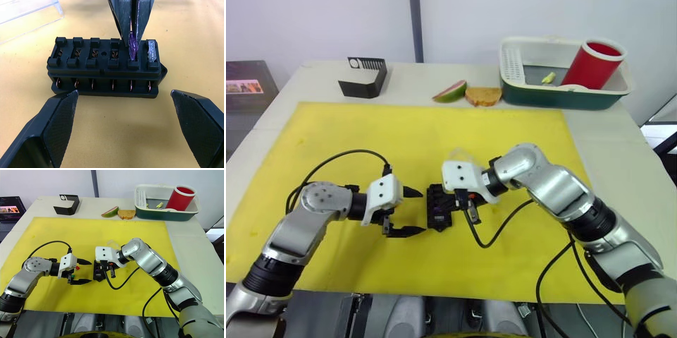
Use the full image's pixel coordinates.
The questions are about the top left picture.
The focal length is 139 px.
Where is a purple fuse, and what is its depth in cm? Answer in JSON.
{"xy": [133, 43], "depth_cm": 10.0}
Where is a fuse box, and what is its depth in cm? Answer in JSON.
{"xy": [104, 68], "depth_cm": 10.4}
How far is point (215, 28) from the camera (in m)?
0.163
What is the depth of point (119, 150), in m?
0.099
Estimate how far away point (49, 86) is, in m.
0.130
